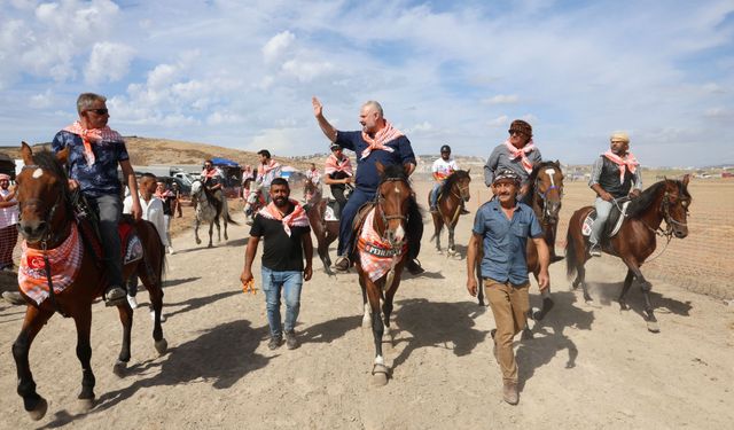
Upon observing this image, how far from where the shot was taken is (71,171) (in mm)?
4449

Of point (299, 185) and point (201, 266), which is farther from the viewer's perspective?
point (299, 185)

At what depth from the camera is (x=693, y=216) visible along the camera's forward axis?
19750 mm

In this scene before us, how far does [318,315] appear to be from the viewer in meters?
7.16

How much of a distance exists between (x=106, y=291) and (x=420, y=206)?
3.88 metres

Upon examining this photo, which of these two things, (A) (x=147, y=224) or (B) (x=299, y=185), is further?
(B) (x=299, y=185)

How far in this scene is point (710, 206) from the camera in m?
23.8

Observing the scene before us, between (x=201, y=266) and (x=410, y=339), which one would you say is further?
(x=201, y=266)

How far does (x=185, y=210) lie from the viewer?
2655 cm

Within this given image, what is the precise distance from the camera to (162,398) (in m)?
4.55

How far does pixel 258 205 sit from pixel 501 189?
11458 millimetres

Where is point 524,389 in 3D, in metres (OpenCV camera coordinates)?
(1.84, 2.04, 4.70)

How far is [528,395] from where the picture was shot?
457 centimetres

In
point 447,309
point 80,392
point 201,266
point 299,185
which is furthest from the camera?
point 299,185

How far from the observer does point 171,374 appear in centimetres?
510

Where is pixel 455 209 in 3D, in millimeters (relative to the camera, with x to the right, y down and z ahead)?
(2569, -166, 11617)

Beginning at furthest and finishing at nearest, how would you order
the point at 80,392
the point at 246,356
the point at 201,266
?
the point at 201,266, the point at 246,356, the point at 80,392

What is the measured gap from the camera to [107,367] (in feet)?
17.4

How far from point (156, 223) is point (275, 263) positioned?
14.0ft

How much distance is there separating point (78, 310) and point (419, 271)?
4.26 meters

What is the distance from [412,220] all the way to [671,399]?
11.6 feet

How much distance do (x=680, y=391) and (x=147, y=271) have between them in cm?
686

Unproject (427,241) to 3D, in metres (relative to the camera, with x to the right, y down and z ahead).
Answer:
(2.20, 0.96, 14.66)
